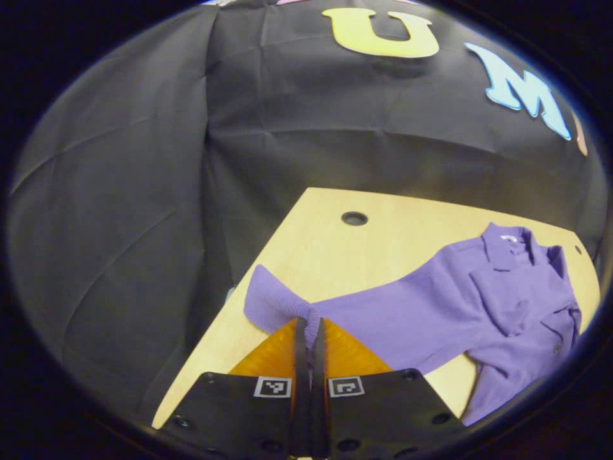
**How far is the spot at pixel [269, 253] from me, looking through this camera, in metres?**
It's about 0.351 m away.

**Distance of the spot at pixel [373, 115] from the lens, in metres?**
I'd estimate 0.454 m.

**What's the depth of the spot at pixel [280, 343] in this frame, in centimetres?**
10.5 cm.

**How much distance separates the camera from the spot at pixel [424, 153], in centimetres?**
44.9 cm or so.

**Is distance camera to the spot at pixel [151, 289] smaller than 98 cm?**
yes

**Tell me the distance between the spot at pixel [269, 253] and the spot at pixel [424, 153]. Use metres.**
That's roughly 0.487 m.

